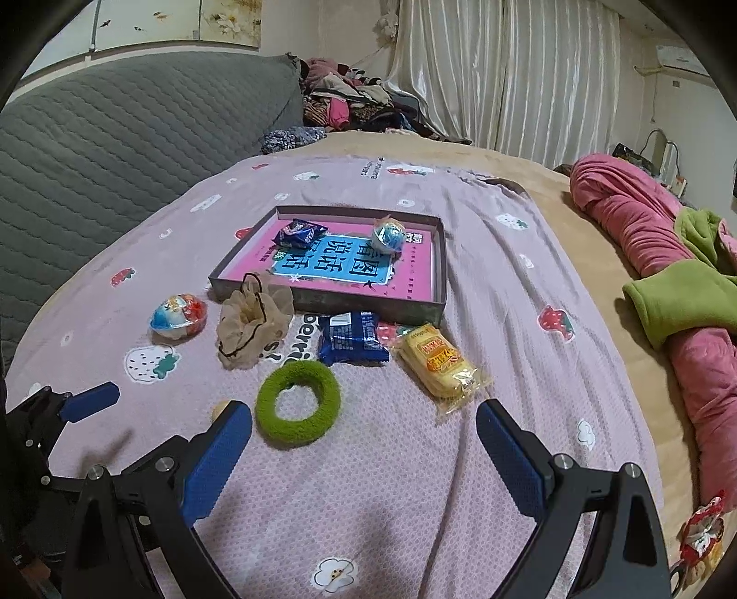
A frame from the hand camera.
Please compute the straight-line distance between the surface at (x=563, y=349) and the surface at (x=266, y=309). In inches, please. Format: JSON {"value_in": 13.3}
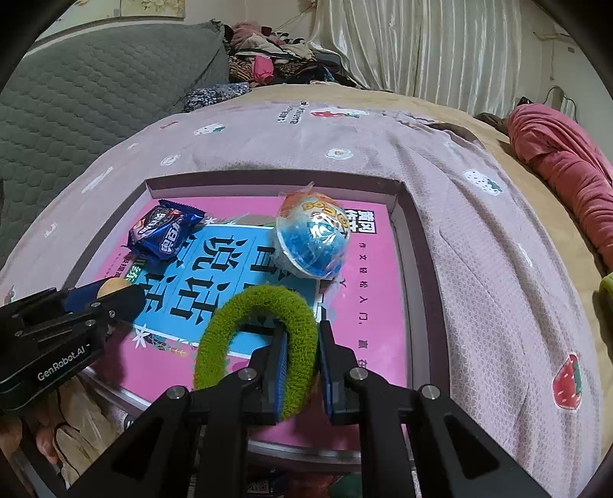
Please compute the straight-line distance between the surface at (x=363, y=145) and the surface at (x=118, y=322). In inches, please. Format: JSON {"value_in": 14.5}
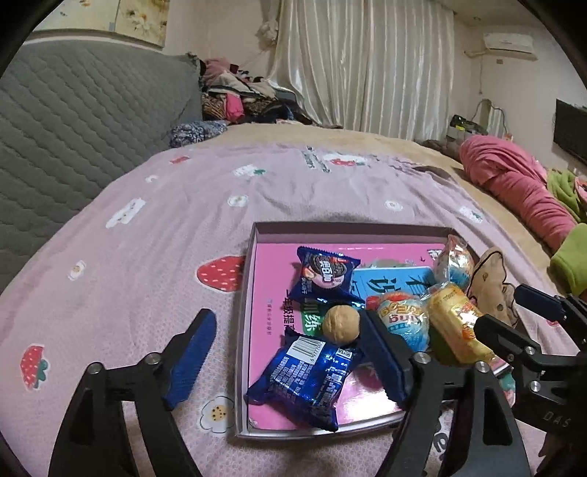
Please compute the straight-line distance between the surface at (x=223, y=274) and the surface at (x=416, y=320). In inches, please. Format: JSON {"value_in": 7.6}
